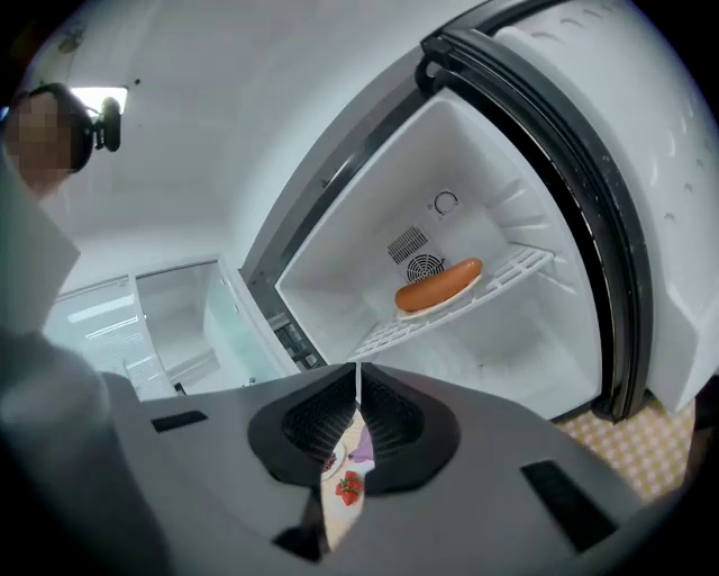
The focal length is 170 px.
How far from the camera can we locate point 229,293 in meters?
1.495

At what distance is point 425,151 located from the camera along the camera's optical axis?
156 mm

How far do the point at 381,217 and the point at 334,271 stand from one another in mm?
156

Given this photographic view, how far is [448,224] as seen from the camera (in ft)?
0.970

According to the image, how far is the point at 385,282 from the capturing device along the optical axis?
395 millimetres

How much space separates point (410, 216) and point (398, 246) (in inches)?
2.70

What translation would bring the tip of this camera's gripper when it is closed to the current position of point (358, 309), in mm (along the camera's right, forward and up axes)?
(3, 281, -8)

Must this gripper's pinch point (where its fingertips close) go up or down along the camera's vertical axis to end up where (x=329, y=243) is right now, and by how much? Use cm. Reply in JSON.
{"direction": "up", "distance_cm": 11.2}

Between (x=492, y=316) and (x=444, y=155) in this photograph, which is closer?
(x=444, y=155)

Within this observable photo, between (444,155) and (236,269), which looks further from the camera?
(236,269)

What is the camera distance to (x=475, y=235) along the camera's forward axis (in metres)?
0.277

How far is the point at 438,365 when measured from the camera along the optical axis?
0.383 metres

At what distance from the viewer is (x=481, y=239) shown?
274 mm

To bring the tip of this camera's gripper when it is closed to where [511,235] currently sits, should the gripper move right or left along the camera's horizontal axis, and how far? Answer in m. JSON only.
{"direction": "right", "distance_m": 0.246}

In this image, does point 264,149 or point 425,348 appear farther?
point 264,149

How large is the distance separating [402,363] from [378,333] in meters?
0.118

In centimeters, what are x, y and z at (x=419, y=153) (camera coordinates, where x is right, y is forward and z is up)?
(6.5, 15.6, 14.4)

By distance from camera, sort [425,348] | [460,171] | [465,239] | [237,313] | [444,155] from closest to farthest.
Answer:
1. [444,155]
2. [460,171]
3. [465,239]
4. [425,348]
5. [237,313]

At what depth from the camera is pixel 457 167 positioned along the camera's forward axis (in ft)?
0.710

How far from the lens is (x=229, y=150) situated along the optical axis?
1.301 metres

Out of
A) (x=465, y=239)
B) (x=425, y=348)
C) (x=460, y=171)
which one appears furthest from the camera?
(x=425, y=348)

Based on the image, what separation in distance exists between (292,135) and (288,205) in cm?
56.6

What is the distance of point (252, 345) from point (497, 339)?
1.796m

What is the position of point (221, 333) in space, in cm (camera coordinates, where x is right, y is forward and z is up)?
(-146.0, 145.9, -52.6)

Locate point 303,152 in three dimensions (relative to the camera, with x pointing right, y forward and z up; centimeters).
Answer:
(-39.8, 98.8, 92.1)

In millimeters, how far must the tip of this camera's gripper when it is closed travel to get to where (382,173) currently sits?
184

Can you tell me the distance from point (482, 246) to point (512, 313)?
15.0 centimetres
